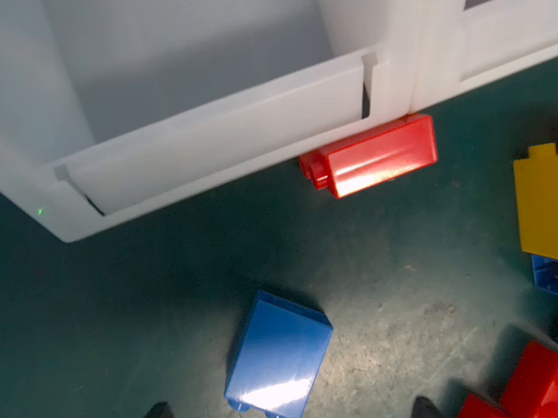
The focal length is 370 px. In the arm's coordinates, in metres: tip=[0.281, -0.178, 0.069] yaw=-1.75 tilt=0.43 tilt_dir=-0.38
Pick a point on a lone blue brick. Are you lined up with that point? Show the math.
Lone blue brick: at (278, 355)
Where the gripper would land: (276, 332)
Error right in the picture: about 0.001 m
Error up in the picture: about -0.009 m
Picture right, in the arm's axes = (cos(yaw), sin(yaw)) = (cos(-1.75), sin(-1.75)) = (-0.178, -0.984)
Picture up, in the arm's axes = (-sin(yaw), cos(yaw)) = (0.984, -0.178)
Move = error right * picture right + error up * picture up = 0.001 * (-0.178, -0.984) + (-0.009) * (0.984, -0.178) = (-0.009, 0.001) m
Target = tip + move = (0.281, -0.178) + (-0.009, 0.001) = (0.272, -0.177) m
Distance to move = sqrt((-0.009)^2 + 0.001^2) = 0.009 m
Lined up (within 0.02 m)? 0.009 < 0.02, so yes
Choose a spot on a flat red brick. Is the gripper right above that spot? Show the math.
Flat red brick: at (374, 154)
Where the gripper would land: (276, 332)
Error right in the picture: about 0.032 m
Error up in the picture: about 0.062 m
Picture right, in the arm's axes = (cos(yaw), sin(yaw)) = (cos(-1.75), sin(-1.75)) = (-0.178, -0.984)
Picture up, in the arm's axes = (-sin(yaw), cos(yaw)) = (0.984, -0.178)
Move = error right * picture right + error up * picture up = 0.032 * (-0.178, -0.984) + 0.062 * (0.984, -0.178) = (0.055, -0.043) m
Target = tip + move = (0.281, -0.178) + (0.055, -0.043) = (0.336, -0.221) m
Distance to move = sqrt(0.055^2 + (-0.043)^2) = 0.070 m
Lined up (within 0.02 m)? 0.070 >= 0.02, so no
